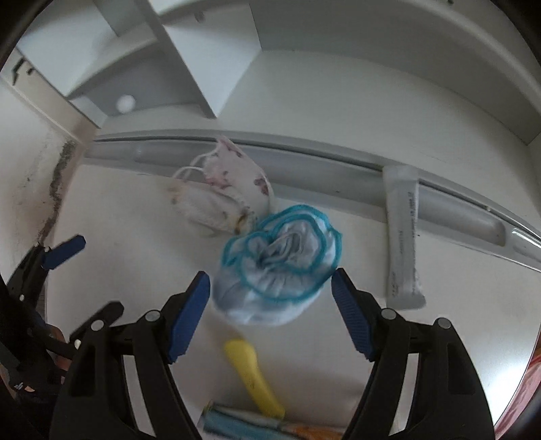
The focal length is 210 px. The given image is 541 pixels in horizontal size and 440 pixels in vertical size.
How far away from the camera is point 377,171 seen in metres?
0.148

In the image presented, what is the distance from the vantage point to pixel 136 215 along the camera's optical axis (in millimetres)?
178

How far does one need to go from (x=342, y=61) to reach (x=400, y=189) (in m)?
0.182

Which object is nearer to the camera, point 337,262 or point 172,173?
point 337,262

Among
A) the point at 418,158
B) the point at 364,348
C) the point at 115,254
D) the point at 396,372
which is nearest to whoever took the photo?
the point at 396,372

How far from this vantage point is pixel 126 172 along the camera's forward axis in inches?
7.84

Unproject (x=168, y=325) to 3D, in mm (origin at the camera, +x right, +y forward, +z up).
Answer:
(-41, 68, -41)

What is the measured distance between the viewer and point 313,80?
18.4 cm

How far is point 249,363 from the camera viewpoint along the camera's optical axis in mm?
121

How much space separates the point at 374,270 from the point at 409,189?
0.068 m

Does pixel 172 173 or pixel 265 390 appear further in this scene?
pixel 172 173

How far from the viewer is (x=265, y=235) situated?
123 mm

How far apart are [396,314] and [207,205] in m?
0.144

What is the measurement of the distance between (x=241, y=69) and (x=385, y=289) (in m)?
0.259

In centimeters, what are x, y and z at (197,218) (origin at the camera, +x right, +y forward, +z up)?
(-6.0, 15.9, 0.4)

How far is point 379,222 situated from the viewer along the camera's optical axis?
13.9cm

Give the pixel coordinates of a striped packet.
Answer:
(243, 421)

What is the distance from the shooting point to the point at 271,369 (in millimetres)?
126

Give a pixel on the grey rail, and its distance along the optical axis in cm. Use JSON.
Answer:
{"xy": [338, 156], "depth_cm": 15.6}

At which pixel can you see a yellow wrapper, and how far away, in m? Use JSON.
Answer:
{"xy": [252, 379], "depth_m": 0.116}

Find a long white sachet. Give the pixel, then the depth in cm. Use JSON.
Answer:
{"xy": [404, 237], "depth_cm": 12.9}
